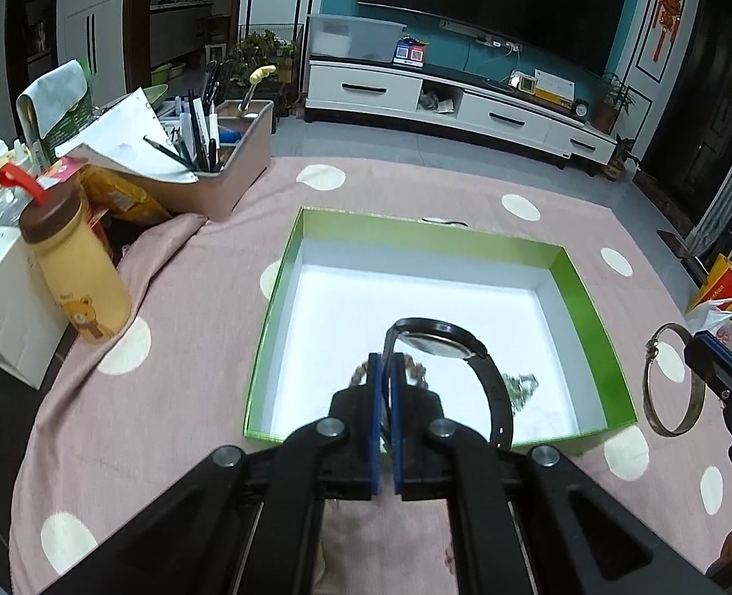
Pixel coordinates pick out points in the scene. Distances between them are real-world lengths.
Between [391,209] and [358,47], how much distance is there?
1.471m

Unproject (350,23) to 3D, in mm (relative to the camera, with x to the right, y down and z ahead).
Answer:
(-100, -1340, 1227)

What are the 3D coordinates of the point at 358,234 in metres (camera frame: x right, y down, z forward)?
(-0.007, -0.059, 0.307)

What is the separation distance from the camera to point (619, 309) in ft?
1.198

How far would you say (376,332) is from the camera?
0.981 ft

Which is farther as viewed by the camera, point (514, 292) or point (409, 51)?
point (409, 51)

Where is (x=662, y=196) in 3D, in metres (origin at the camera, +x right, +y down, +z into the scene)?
(2.388, -0.775, 1.788)

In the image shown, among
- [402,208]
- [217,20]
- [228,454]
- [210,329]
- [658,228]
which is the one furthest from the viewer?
[217,20]

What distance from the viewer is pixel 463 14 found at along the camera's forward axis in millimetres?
1318

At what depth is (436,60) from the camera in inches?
63.36

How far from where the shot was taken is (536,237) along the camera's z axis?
441 millimetres

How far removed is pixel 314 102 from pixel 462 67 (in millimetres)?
948

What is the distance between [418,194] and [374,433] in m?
0.429

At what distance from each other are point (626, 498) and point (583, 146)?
221.2 centimetres

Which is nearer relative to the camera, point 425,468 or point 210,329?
point 425,468

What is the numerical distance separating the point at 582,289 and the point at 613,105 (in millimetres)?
2398

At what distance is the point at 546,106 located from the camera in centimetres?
152.4

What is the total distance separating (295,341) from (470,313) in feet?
0.571

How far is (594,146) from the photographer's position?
1.656m

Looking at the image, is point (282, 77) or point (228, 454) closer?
point (228, 454)

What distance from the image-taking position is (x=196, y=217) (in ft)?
1.142

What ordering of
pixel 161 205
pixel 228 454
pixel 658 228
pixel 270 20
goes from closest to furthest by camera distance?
pixel 228 454 → pixel 161 205 → pixel 270 20 → pixel 658 228

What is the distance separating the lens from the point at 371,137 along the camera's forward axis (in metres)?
1.618
